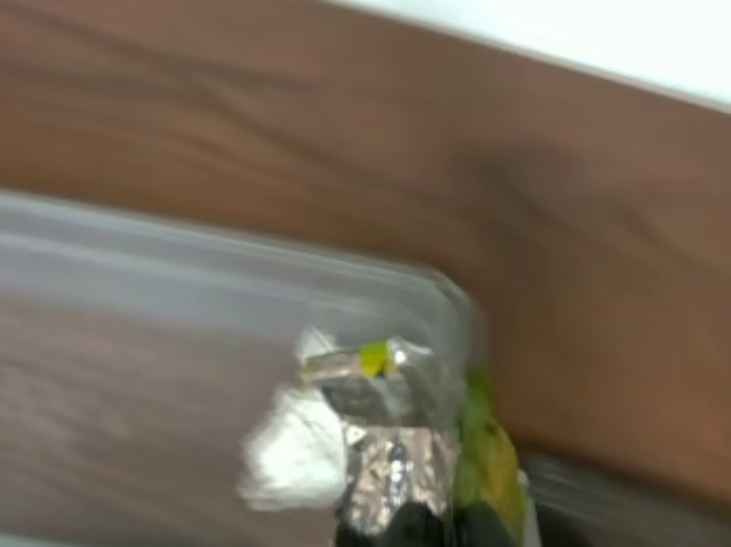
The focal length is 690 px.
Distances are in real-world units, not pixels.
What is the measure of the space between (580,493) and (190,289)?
216 millimetres

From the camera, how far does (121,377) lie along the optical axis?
1.180 ft

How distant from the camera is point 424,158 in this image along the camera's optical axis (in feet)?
1.392

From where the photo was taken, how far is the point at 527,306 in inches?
15.02

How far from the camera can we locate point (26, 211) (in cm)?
29.6

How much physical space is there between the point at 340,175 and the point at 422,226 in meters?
0.059

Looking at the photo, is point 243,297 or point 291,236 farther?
point 291,236

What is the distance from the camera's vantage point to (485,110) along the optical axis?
0.441 m

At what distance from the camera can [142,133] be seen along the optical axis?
0.431m

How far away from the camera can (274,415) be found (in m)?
0.343

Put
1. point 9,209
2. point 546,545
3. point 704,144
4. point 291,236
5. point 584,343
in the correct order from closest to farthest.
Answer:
point 9,209 < point 546,545 < point 584,343 < point 291,236 < point 704,144

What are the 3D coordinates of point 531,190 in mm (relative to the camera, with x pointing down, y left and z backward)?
(-51, -103, -415)

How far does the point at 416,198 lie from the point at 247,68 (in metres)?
0.143

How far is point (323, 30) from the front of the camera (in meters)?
0.468

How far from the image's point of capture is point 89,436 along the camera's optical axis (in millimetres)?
348

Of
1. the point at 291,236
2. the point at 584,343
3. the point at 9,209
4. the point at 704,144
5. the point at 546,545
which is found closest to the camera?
the point at 9,209

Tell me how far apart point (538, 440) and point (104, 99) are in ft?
1.080

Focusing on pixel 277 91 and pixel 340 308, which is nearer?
pixel 340 308

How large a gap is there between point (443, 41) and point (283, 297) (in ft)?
0.798

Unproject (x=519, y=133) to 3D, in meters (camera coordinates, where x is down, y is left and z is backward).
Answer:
(-0.089, -0.099, -0.433)

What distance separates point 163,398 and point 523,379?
0.612 ft

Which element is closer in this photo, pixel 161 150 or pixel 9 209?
pixel 9 209

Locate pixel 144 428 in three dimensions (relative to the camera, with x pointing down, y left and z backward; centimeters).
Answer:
(7.7, 10.8, -34.9)
